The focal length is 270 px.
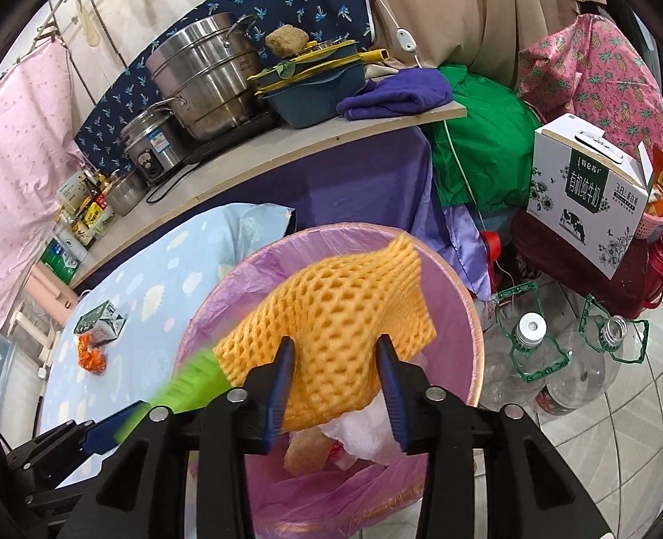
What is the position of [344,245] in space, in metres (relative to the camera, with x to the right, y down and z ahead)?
(0.012, -0.022, 0.244)

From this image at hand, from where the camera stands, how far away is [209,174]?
52.1cm

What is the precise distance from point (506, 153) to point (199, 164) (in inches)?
29.53

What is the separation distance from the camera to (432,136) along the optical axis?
48.5 cm

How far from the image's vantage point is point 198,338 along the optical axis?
8.96 inches

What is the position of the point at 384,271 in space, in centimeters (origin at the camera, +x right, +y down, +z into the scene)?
(2.6, 0.1, 13.2)

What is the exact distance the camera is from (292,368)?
10.7cm

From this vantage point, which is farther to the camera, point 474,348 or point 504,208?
point 504,208

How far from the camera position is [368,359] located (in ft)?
0.365

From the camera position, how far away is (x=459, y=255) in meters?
0.594

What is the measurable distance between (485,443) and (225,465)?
73mm

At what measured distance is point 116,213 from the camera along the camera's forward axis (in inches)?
29.72

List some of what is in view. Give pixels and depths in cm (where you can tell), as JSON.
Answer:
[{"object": "round pink-lined trash bin", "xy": [474, 334], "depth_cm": 13.4}, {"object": "yellow foam fruit net", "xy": [333, 329]}]

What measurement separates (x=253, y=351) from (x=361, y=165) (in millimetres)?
482

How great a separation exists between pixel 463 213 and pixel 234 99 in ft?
2.044

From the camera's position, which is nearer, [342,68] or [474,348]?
[474,348]

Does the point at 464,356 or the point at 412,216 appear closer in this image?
the point at 464,356

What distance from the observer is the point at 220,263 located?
13.52 inches
